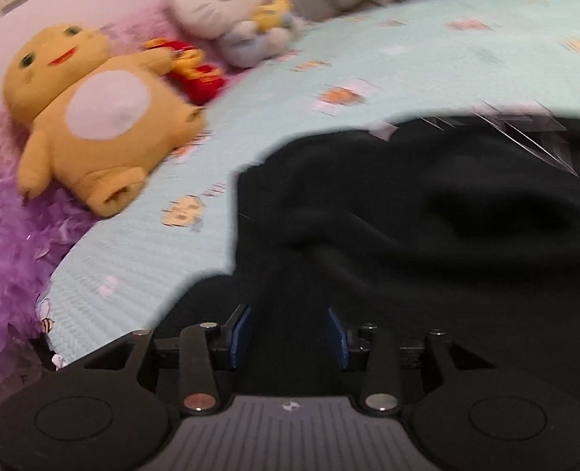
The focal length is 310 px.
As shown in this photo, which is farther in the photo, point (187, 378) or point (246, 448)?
point (187, 378)

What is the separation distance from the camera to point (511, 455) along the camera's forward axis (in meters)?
0.03

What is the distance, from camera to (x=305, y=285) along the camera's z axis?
0.849ft

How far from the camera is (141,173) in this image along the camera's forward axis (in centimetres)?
67.0

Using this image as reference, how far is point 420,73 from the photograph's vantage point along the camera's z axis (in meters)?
0.48

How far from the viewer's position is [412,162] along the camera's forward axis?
0.28 metres

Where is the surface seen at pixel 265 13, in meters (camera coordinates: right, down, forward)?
(-0.099, -0.887, 0.996)

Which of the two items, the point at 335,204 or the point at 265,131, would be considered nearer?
the point at 335,204

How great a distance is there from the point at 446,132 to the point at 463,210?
118mm

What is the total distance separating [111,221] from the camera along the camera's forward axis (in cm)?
65.1

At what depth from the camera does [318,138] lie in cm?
37.1

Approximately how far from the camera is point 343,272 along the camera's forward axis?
24.8 cm

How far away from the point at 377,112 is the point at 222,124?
1.414 feet

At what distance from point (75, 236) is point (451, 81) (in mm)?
880

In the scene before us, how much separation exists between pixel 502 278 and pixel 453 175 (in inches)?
3.96

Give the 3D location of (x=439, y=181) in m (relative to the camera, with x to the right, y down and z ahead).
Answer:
(0.127, -0.046, 0.238)

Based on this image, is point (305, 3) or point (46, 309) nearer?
point (46, 309)
